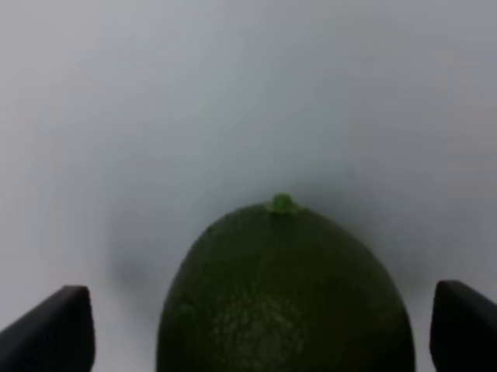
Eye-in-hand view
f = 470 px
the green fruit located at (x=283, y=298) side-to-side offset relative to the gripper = Right: 0.003 m.
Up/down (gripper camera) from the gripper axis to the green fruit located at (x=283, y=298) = Up.
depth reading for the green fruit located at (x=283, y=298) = 0.090 m.
